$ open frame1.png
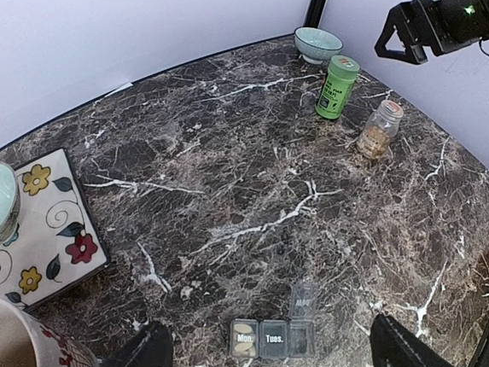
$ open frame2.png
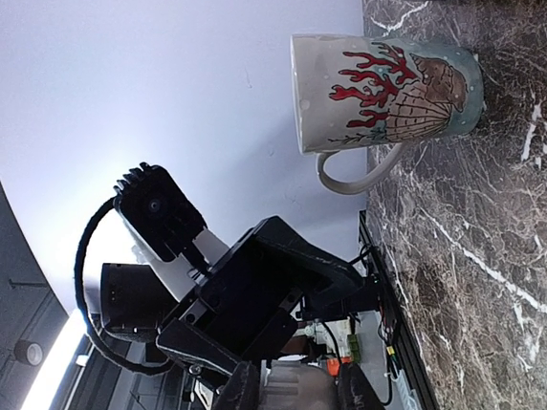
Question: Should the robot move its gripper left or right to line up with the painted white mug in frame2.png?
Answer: Right.

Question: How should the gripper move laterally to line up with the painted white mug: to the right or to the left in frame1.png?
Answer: Left.

